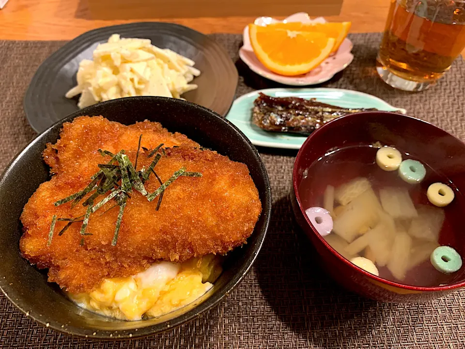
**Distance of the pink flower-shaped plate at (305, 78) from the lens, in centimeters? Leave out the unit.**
41.4

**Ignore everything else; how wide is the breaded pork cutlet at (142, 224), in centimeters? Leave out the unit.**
8.2

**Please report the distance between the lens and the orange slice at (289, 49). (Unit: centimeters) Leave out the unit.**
42.0

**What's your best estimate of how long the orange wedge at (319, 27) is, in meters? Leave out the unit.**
0.074

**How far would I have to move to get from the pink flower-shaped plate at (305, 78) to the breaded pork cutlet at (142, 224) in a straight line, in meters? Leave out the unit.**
0.214

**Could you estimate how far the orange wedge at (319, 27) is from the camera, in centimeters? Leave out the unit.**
43.8

